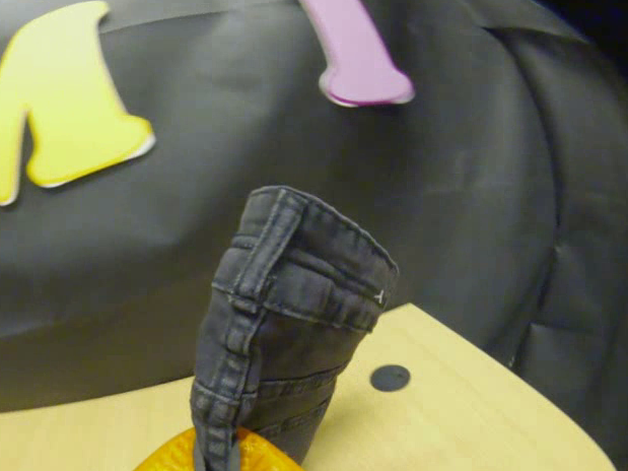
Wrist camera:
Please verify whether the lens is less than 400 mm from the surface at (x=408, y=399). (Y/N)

Y

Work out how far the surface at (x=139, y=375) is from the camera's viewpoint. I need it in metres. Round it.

It's 0.32 m away.

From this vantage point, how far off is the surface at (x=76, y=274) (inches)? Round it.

Looks like 11 in.

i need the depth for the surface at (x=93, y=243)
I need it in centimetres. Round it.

27 cm or so.

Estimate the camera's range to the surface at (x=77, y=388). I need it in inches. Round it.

Approximately 11 in.

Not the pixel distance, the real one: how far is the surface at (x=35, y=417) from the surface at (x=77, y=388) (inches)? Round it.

Around 3 in, point to point.

